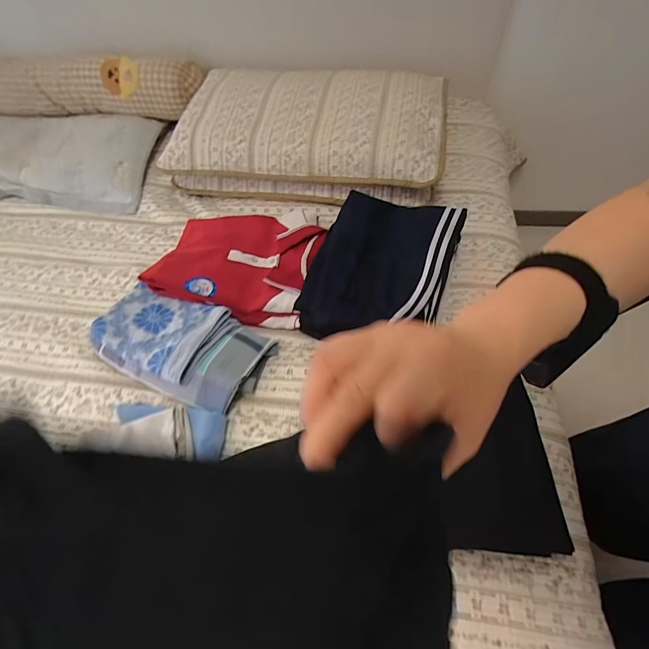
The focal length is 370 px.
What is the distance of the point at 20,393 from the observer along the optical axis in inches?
26.53

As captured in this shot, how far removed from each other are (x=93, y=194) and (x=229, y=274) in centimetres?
54.1

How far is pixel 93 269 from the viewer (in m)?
0.860

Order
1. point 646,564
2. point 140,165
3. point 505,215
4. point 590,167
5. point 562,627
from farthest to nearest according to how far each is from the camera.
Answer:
point 590,167, point 140,165, point 505,215, point 646,564, point 562,627

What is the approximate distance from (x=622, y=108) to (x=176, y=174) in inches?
55.36

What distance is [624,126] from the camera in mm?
1261

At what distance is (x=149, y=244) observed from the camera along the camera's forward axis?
2.952 feet

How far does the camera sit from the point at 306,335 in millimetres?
720

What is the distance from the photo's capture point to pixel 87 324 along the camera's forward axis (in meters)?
0.769

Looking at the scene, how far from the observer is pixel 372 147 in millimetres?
814

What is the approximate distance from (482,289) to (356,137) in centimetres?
42.5

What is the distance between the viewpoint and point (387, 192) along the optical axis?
0.884 metres

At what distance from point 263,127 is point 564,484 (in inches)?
35.89

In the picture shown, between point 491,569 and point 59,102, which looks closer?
point 491,569

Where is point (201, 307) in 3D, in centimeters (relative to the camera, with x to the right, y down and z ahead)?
(-23.2, -3.2, 70.3)

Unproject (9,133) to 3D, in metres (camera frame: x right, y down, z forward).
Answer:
(-0.904, -0.550, 1.068)

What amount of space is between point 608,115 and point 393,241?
1023 mm

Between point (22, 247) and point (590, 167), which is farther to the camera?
point (590, 167)

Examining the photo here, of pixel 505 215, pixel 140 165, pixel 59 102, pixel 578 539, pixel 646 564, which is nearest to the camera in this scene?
pixel 578 539

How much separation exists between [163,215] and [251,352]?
0.524 m

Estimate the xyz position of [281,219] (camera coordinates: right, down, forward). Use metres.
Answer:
(-0.100, -0.246, 0.872)

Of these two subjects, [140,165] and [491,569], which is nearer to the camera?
[491,569]

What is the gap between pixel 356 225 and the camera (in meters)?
0.750
